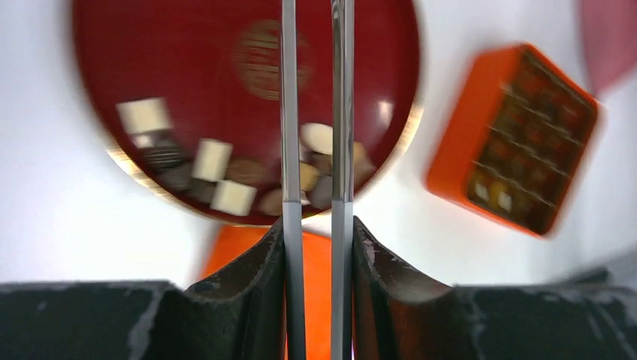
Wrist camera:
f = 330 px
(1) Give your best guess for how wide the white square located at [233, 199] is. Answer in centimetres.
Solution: I'd put it at 3.3 centimetres.
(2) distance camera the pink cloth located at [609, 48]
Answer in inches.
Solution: Roughly 18.3 inches from the viewpoint.
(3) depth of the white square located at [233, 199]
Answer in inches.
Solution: It's roughly 11.3 inches from the lens.
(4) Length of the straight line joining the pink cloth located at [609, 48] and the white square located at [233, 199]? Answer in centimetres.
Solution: Around 56.3 centimetres, point to point.
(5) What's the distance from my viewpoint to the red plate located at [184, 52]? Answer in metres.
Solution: 0.265 metres, roughly.
